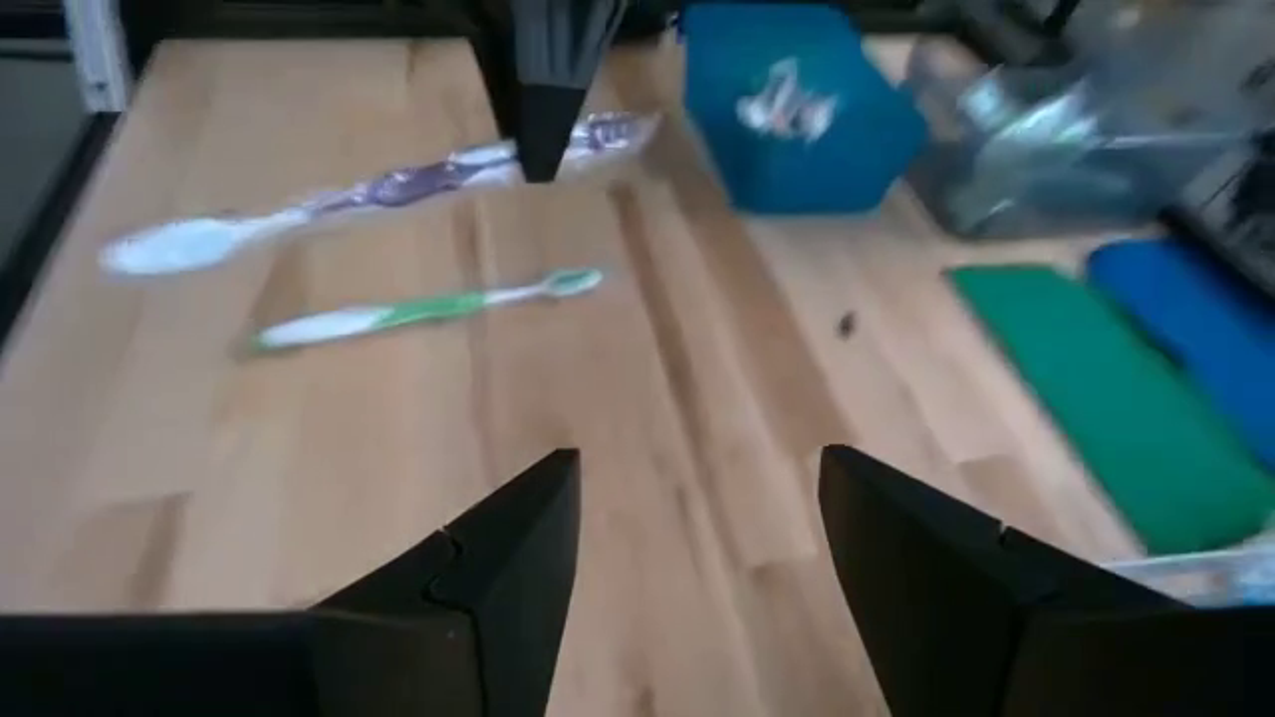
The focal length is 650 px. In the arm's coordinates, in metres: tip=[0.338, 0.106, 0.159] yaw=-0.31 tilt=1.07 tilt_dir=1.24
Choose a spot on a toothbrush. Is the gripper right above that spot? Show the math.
Toothbrush: pixel (347, 321)
Spot straight below the gripper: (665, 708)
Offset right in the image ≈ -0.168 m
Offset up in the image ≈ 0.180 m
Image right, in the arm's axes = (cos(yaw), sin(yaw)) = (cos(-0.31), sin(-0.31)) = (0.952, -0.305)
Image up, in the arm's axes = (-sin(yaw), cos(yaw)) = (0.305, 0.952)
Move = offset right · image right + offset up · image up = -0.168 · (0.952, -0.305) + 0.180 · (0.305, 0.952) = (-0.105, 0.223) m
Target = tip + move = (0.338, 0.106) + (-0.105, 0.223) = (0.233, 0.329) m
Length of the move = √((-0.105)² + 0.223²) = 0.246 m
Lined up (within 0.02 m)? 0.246 ≥ 0.02, so no
